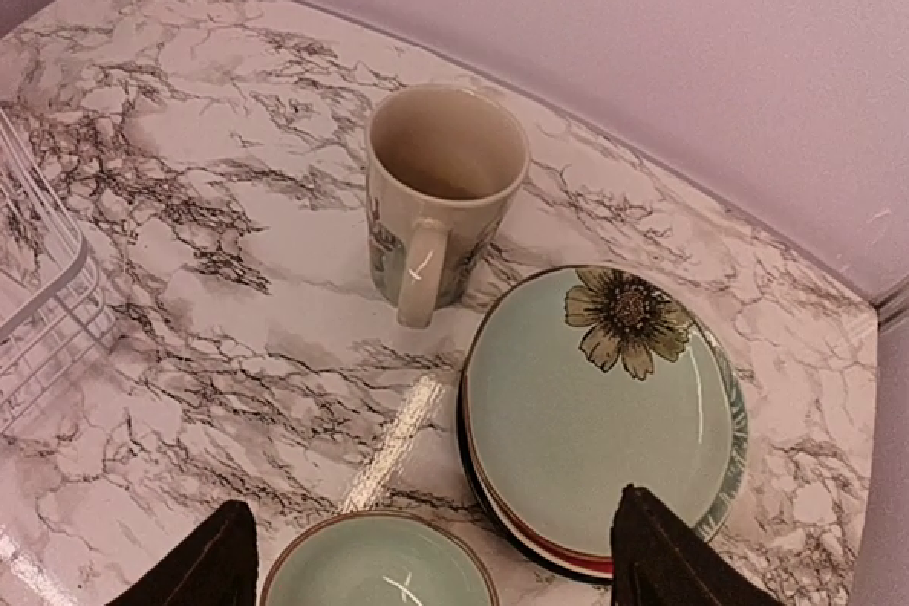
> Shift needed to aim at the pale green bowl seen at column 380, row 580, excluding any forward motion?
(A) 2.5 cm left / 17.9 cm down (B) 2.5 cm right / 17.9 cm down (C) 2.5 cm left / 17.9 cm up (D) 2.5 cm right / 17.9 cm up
(A)
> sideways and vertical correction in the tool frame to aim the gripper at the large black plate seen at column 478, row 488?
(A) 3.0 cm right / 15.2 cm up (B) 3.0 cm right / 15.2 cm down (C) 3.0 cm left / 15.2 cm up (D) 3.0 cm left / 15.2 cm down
(B)
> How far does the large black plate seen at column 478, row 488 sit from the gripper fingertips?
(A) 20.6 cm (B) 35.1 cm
(A)
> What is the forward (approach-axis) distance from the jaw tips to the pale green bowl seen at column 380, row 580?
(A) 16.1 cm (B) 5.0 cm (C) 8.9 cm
(C)
